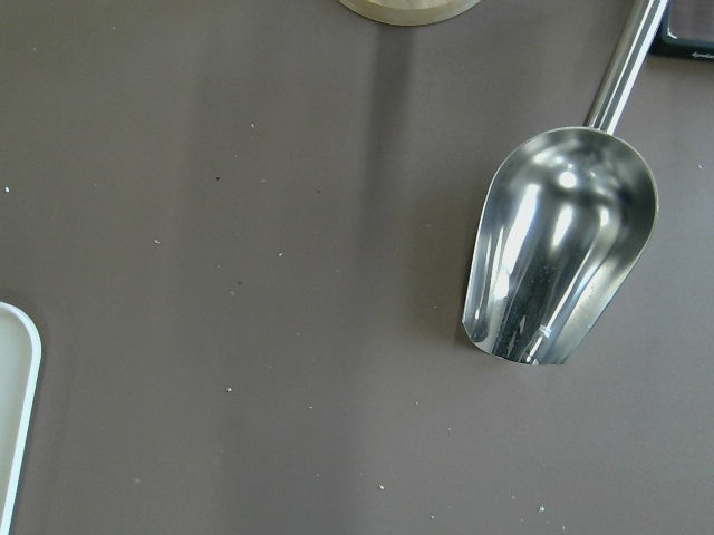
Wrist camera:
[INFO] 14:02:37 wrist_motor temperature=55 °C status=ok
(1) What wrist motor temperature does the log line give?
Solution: 55 °C
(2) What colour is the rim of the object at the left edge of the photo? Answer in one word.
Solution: White
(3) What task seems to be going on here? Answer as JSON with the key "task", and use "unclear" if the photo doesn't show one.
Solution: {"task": "unclear"}
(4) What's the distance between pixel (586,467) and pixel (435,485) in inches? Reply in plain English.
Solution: The 3D distance between pixel (586,467) and pixel (435,485) comes to 3.8 in.
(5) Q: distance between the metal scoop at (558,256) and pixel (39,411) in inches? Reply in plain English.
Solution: The distance separating the metal scoop at (558,256) and pixel (39,411) is roughly 14.0 in.
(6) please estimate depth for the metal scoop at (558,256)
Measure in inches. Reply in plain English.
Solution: From the lens, the metal scoop at (558,256) is about 12.4 in away.
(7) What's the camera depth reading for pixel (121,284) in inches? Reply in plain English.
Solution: Pixel (121,284) lies at roughly 13.8 in from the camera.
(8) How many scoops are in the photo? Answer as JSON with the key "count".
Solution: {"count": 1}
